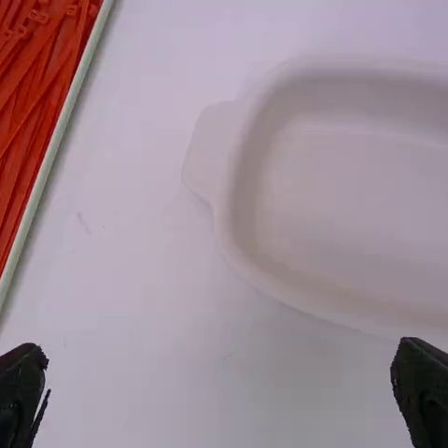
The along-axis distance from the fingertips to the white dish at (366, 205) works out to 14.3 cm.
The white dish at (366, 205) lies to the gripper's right.
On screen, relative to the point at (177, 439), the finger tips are higher.
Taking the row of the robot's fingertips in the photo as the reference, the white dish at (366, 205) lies above it.
